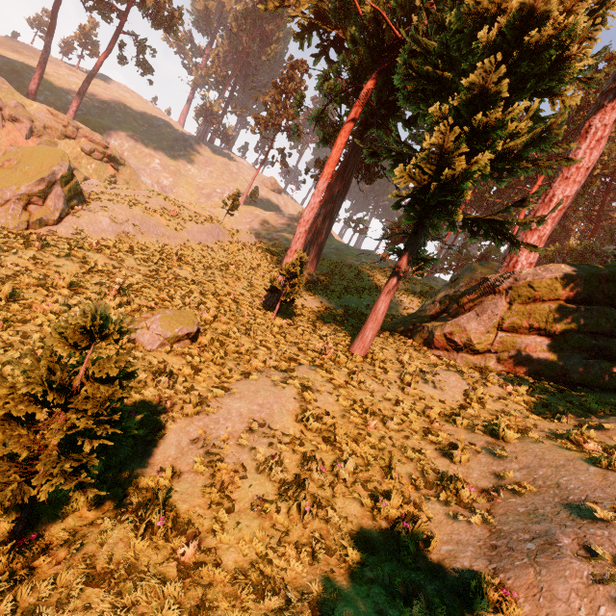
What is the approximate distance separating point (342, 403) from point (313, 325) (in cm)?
802

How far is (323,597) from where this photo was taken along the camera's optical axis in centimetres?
409

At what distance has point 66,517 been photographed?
482 centimetres

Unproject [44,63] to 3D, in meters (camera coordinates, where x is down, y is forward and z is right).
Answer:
(-31.96, 40.19, -34.35)

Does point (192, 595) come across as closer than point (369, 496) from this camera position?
Yes

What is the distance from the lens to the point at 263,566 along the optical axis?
176 inches

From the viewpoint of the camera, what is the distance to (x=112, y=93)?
63812 mm

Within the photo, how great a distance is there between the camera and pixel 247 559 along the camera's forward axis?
455 centimetres

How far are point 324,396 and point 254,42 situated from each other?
91154 mm

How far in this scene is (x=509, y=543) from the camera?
4.79 metres

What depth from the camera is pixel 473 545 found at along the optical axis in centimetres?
496

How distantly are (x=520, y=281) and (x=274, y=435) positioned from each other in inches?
507

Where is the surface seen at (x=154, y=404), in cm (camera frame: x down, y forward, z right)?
(225, 716, -357)

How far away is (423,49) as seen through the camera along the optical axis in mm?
12281

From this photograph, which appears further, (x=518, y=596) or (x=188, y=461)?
(x=188, y=461)

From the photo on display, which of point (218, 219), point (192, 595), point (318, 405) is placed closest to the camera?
point (192, 595)

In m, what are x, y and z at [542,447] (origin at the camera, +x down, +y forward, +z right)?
(3.07, 6.79, 5.17)

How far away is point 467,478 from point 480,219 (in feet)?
31.7

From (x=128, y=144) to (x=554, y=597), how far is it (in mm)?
65303

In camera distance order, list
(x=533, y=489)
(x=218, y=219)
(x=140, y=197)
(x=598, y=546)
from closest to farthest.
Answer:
(x=598, y=546) → (x=533, y=489) → (x=140, y=197) → (x=218, y=219)

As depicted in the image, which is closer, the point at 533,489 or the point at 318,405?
the point at 533,489

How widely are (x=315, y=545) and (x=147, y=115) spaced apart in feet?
267

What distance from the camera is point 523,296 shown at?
13.5m
